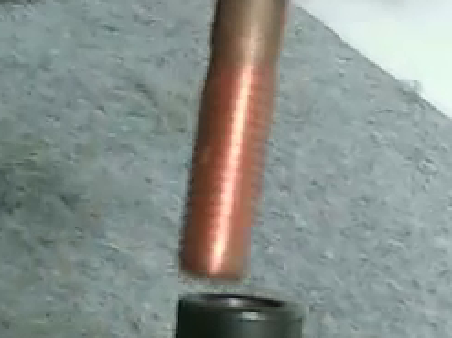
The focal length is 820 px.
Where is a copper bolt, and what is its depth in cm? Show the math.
Location: (253, 0)
Edge pixels: (202, 104), (271, 114)
Size in pixels = sqrt((271 - 202)^2 + (114 - 104)^2) = 70 px
True size: about 1.0 cm
Depth = focal length * true size / size in pixels = 820 * 1.0 / 70 = 11.7 cm
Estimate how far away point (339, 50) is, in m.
0.509
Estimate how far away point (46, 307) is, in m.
0.264
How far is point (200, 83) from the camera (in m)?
0.413
